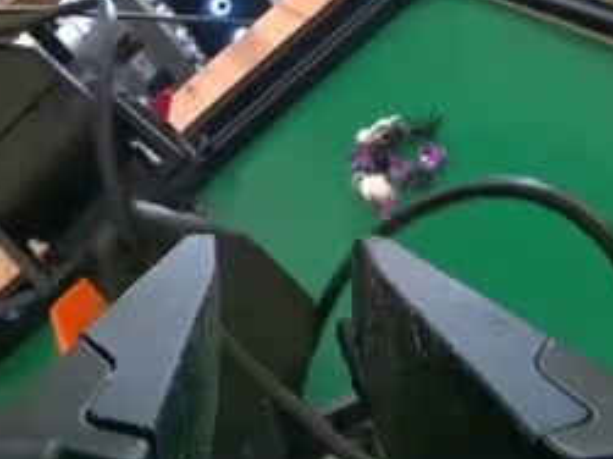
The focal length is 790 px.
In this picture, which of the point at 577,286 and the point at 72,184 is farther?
the point at 577,286

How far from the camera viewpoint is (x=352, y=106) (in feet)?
2.166

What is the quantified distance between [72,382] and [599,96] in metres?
0.508

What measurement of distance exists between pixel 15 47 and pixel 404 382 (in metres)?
0.288

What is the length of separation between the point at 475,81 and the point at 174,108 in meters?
0.329

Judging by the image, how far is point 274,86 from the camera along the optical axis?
71.6 centimetres

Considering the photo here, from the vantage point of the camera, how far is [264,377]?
273 mm

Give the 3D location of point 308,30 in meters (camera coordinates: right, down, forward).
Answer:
(0.002, -0.189, 0.743)

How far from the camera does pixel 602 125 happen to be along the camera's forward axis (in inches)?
19.81

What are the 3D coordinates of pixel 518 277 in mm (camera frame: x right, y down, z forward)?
(119, 26, 468)

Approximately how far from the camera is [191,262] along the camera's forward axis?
97mm

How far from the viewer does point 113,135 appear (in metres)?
0.317

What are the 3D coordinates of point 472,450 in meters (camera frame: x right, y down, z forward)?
(0.014, 0.019, 0.074)

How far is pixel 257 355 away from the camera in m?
0.274

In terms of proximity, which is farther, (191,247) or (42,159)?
(42,159)

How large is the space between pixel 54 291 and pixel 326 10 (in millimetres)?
361

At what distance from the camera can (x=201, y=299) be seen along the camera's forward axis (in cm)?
8.5

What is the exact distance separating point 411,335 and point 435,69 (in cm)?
56.7

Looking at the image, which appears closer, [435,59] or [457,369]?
[457,369]

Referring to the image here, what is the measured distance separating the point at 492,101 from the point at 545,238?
5.36 inches

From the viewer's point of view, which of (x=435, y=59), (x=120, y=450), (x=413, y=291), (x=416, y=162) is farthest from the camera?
(x=435, y=59)

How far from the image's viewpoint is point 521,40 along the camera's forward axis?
0.594 metres

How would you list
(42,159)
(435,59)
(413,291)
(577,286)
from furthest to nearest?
1. (435,59)
2. (577,286)
3. (42,159)
4. (413,291)
